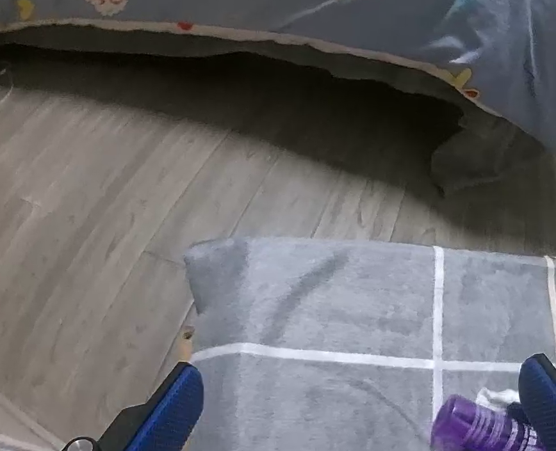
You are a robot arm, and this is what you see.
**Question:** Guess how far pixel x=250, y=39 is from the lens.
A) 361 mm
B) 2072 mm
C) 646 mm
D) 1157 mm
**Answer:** C

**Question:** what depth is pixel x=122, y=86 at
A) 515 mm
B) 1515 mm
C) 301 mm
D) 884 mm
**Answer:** D

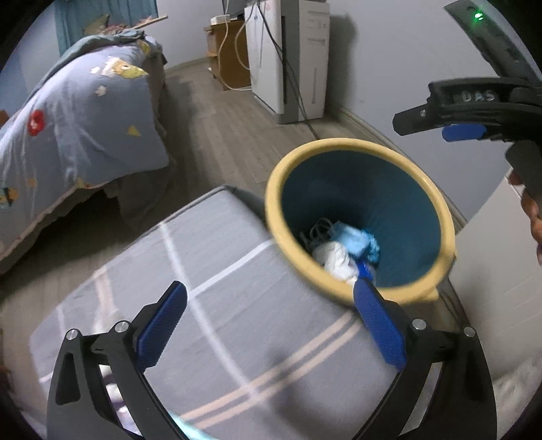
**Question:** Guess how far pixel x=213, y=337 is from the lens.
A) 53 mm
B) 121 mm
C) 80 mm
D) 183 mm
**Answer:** D

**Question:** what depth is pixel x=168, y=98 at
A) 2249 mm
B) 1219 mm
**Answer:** B

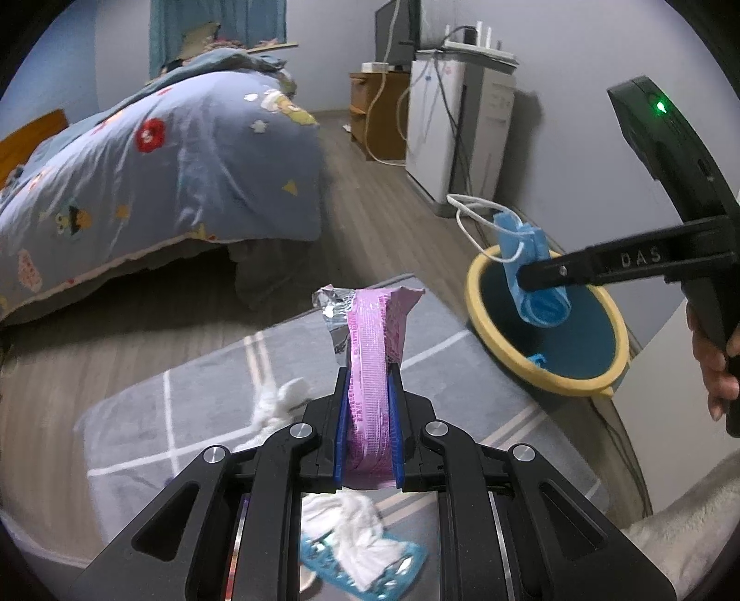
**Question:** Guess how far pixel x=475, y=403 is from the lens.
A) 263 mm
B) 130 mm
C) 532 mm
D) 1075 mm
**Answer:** A

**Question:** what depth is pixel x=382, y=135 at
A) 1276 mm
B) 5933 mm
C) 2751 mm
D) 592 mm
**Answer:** A

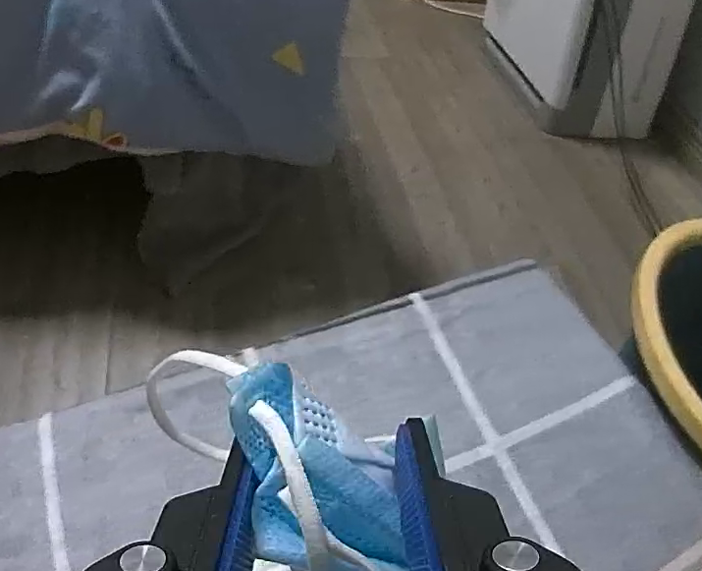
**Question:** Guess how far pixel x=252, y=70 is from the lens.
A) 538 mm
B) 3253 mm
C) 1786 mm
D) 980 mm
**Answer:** A

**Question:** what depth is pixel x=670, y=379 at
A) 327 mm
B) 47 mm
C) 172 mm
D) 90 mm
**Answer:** A

